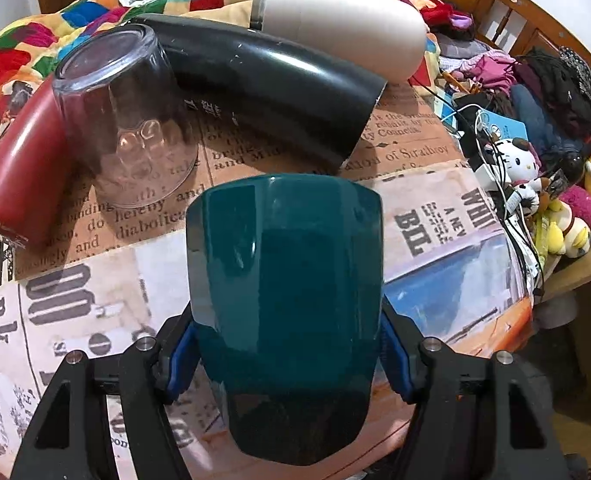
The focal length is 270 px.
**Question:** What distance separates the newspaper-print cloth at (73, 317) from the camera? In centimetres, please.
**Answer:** about 10.4 cm

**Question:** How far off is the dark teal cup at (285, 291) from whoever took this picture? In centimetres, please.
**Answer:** about 7.0 cm

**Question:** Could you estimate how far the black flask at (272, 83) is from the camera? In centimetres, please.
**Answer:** about 11.4 cm

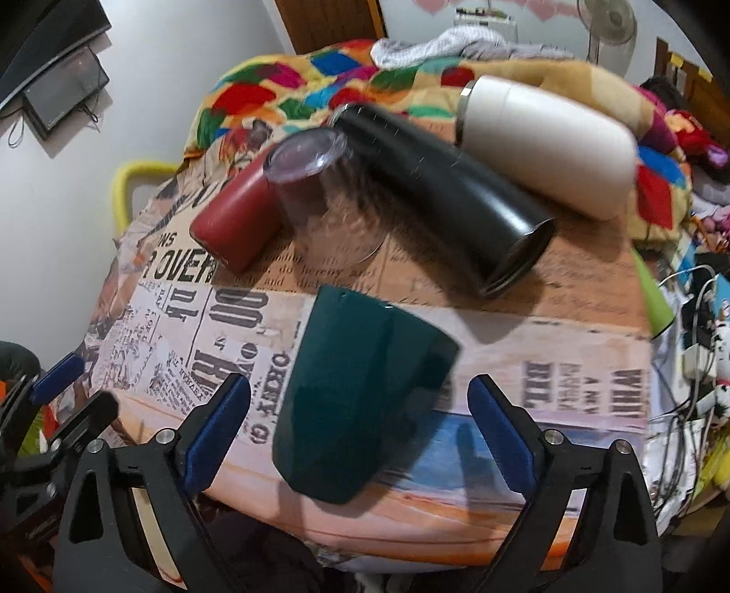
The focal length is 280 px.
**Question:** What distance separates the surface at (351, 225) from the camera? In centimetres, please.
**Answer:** about 17.8 cm

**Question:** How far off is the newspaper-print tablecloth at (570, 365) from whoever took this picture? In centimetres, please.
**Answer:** about 13.1 cm

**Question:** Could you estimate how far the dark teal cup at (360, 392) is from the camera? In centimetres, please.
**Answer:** about 10.0 cm

